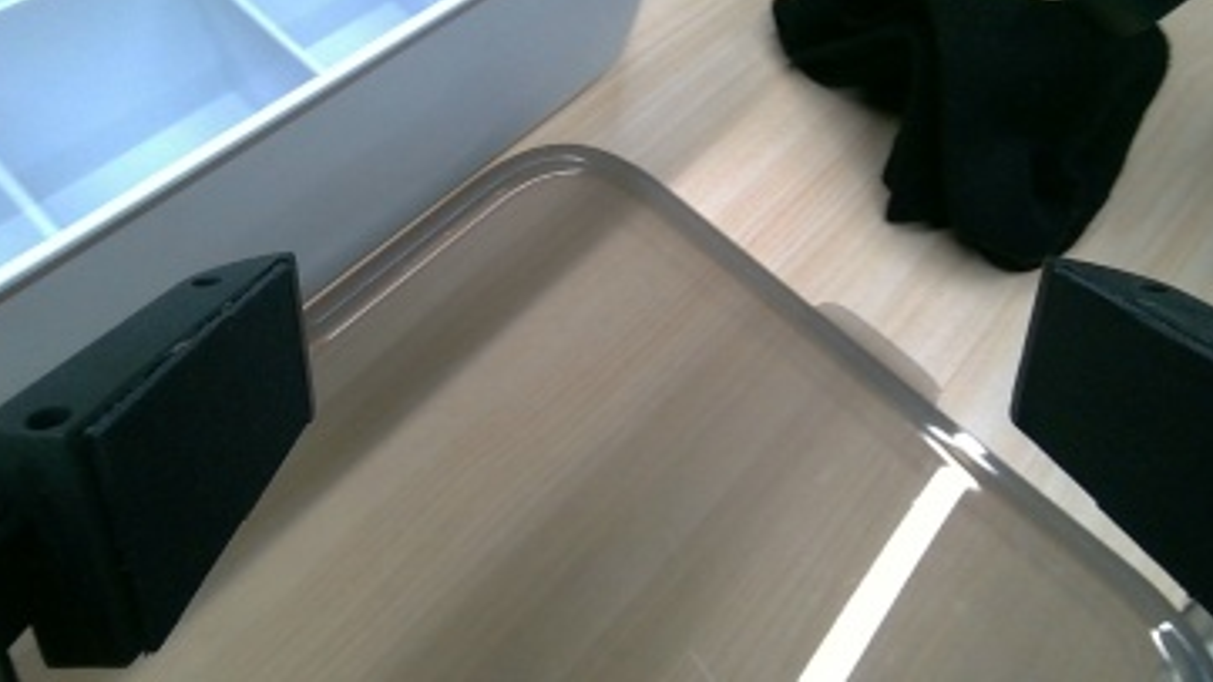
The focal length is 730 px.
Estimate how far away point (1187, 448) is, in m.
0.071
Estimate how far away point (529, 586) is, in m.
0.170
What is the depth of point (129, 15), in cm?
17.8
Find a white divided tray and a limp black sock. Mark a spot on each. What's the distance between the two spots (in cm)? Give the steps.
White divided tray: at (455, 62), depth ≈ 16.5 cm
Limp black sock: at (989, 95), depth ≈ 23.5 cm
Offset in the image plane ≈ 15.8 cm
Depth offset = 23.5 - 16.5 = 7.0 cm
Straight-line distance = √(offset in the image plane² + depth offset²) = √(15.8² + 7.0²) = 17.3 cm
